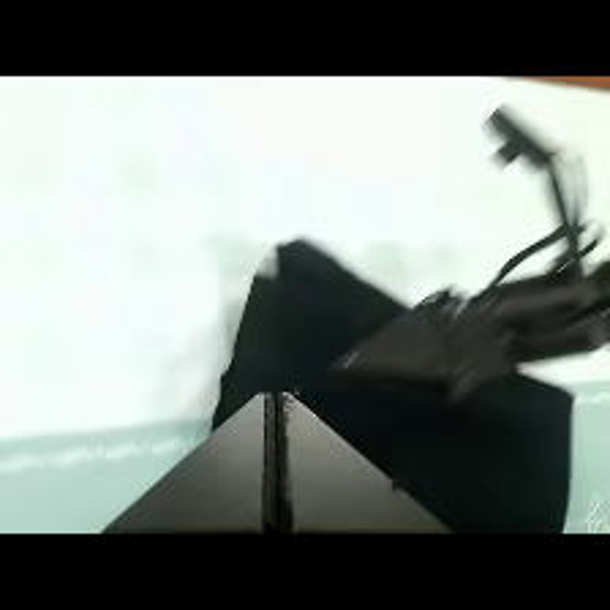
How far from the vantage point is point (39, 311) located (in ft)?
1.578

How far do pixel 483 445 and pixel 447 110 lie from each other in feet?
1.191

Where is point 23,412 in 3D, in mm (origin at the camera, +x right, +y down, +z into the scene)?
(-183, 68, 457)

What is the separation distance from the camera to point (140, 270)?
522mm

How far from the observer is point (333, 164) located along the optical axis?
62.7 cm

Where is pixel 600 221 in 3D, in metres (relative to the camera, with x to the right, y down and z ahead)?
(0.360, -0.107, 0.746)

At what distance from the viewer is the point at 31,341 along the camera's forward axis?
0.473 meters

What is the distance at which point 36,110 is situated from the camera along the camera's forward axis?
0.529 meters

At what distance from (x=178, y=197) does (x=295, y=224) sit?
0.107m

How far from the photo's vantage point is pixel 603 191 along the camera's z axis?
76.5 cm

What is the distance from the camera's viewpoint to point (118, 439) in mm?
476

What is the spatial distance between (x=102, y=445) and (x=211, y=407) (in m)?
0.087

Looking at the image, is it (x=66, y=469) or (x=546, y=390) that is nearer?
(x=66, y=469)

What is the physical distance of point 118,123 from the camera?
55.4 cm

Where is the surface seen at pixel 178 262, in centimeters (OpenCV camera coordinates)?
(-8.7, -4.3, 53.6)

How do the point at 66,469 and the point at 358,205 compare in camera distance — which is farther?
the point at 358,205

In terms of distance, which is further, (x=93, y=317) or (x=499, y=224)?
(x=499, y=224)

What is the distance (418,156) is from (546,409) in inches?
11.07

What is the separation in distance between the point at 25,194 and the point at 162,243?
11.0cm

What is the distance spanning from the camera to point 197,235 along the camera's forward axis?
550 millimetres

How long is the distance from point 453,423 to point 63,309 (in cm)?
33.6
